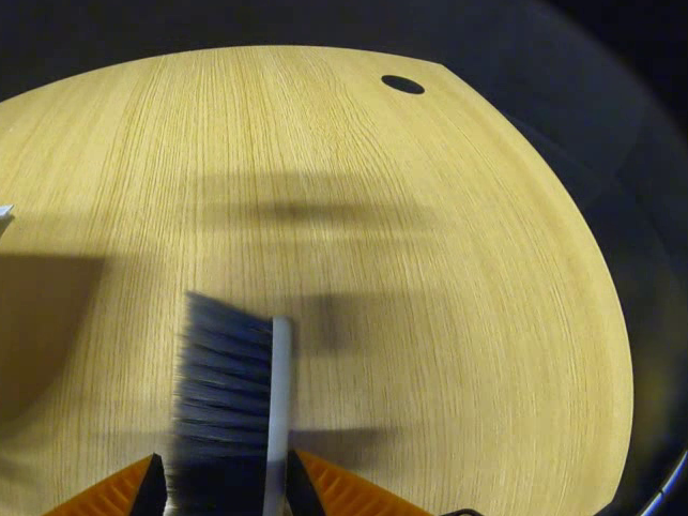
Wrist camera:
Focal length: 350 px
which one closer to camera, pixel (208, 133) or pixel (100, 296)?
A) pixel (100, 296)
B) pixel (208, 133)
A
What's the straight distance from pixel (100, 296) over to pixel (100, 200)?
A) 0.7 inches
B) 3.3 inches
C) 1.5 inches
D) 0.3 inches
B
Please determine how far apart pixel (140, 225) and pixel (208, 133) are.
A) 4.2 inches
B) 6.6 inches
A
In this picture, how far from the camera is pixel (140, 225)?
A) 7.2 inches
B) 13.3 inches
A
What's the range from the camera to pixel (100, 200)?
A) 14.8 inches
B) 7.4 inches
B
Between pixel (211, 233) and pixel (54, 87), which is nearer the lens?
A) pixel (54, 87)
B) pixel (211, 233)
B
